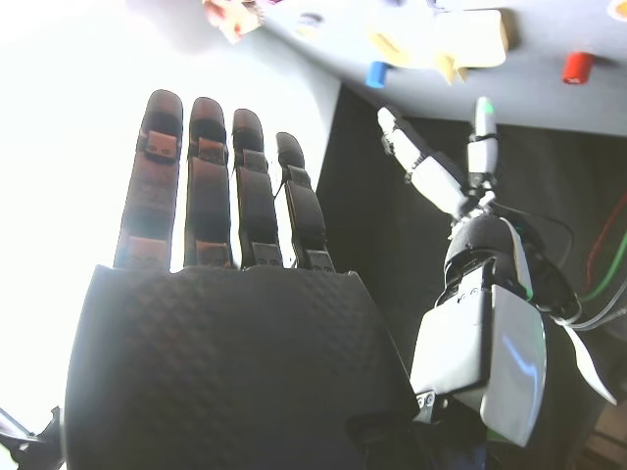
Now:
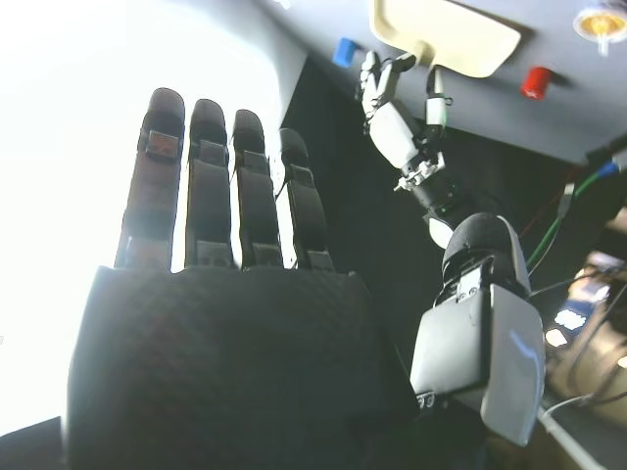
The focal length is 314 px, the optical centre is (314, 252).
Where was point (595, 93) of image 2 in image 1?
out of view
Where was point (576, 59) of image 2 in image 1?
[617, 39]
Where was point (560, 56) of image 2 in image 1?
[599, 40]
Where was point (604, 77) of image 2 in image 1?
out of view
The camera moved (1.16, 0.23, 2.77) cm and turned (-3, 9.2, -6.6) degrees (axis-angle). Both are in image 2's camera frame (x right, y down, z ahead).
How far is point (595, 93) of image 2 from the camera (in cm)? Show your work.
In image 1: out of view, so can't triangulate
Depth ≈ 40.9 cm
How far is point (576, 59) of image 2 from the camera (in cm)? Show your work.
In image 1: (617, 39)
Lens distortion: too large to triangulate
Depth ≈ 35.9 cm
